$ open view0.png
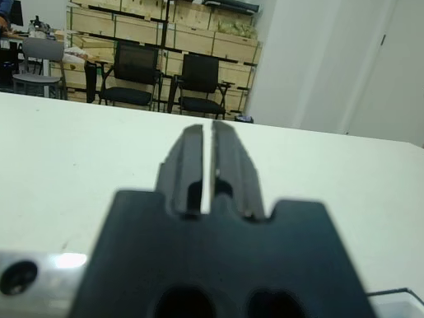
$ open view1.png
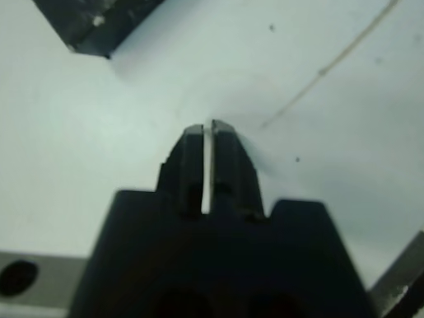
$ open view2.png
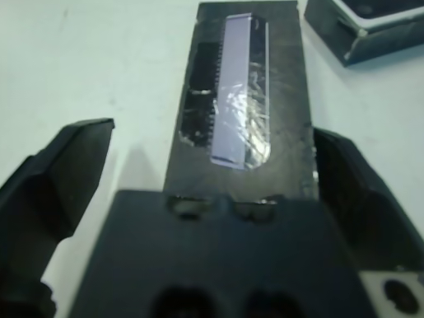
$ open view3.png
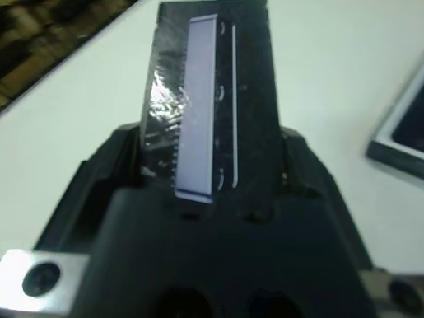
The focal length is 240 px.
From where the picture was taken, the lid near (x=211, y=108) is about 9 centimeters away.
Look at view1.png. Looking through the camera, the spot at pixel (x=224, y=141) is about 9 centimeters away.
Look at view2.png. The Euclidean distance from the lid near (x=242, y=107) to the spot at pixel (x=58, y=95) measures 12 centimeters.
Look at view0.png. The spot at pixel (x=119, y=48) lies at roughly 220 centimeters from the camera.
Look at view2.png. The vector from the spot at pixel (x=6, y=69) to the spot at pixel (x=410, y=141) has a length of 24 centimeters.
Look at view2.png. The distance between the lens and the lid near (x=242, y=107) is 10 centimeters.
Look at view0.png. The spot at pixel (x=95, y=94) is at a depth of 212 centimeters.
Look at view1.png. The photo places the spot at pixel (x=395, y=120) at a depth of 11 centimeters.
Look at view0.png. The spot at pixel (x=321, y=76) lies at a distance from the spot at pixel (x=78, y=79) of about 242 centimeters.
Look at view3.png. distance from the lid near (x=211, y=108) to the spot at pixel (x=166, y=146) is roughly 2 centimeters
